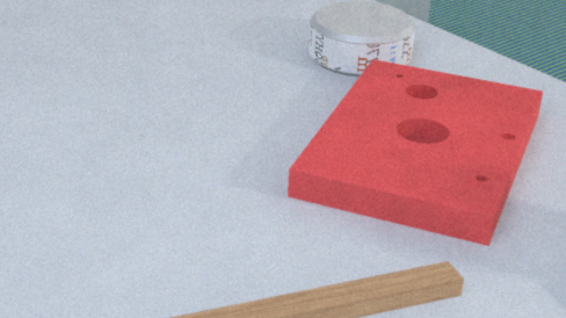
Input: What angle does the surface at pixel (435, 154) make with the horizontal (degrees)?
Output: 0
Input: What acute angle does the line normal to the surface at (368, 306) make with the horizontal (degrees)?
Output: 0
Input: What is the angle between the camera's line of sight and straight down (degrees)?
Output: 60
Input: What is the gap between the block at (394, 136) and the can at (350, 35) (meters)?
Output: 0.007
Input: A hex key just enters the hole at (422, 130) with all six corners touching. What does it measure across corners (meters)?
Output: 0.036
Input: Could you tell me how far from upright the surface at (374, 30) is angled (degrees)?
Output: 90
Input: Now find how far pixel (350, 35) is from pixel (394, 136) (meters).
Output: 0.141
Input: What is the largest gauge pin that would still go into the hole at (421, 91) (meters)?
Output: 0.024
